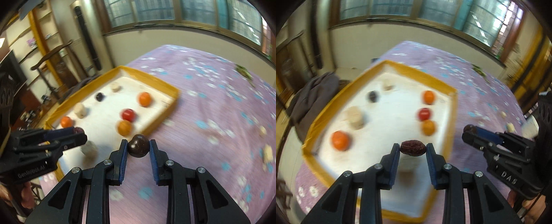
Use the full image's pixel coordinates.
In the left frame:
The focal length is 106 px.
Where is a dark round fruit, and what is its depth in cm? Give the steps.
Position in the image: (138, 145)
Endpoints: (130, 140), (147, 153)
Span in pixels = √((147 − 130)² + (153 − 140)²) = 21 px
Actual span ≈ 2.4 cm
Depth = focal length × actual span / span in pixels = 106 × 2.4 / 21 = 12.1 cm
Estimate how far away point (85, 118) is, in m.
0.259
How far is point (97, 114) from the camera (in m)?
0.260
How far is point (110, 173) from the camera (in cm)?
7.1
